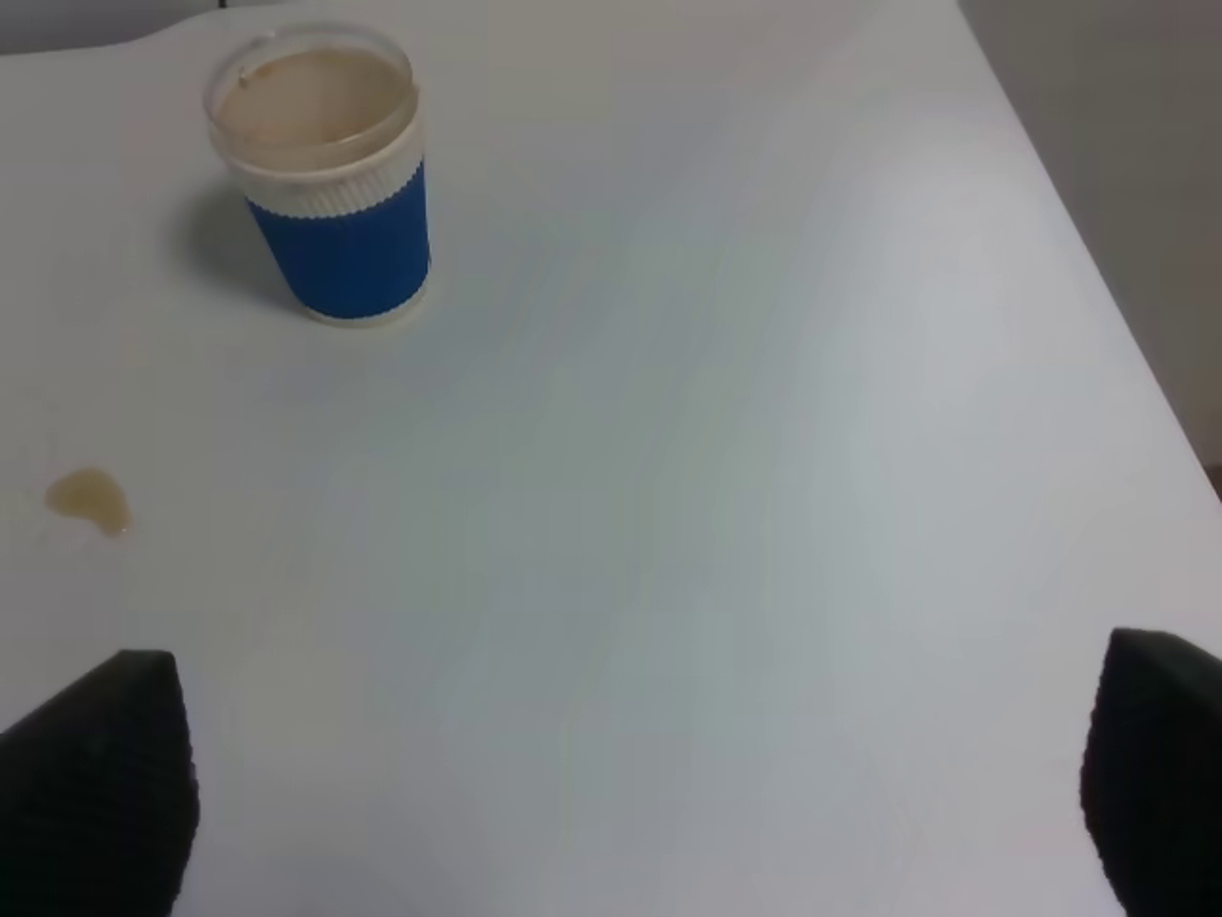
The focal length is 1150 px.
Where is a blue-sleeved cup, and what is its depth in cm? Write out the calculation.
Pixel: (312, 106)
Endpoints: (239, 185), (423, 164)
Span in the image = sqrt((423 - 239)^2 + (185 - 164)^2) = 185 px
Real span ≈ 6.5 cm
Distance from the camera = focal length * real span / span in the image = 1150 * 6.5 / 185 = 40.4 cm
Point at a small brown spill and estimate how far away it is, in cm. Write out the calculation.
Pixel: (86, 495)
Endpoints: (84, 518), (104, 472)
Span in the image = sqrt((104 - 84)^2 + (518 - 472)^2) = 50 px
Real span ≈ 1.8 cm
Distance from the camera = focal length * real span / span in the image = 1150 * 1.8 / 50 = 41.4 cm
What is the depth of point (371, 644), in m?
0.373
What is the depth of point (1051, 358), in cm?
44.3
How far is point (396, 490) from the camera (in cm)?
41.1
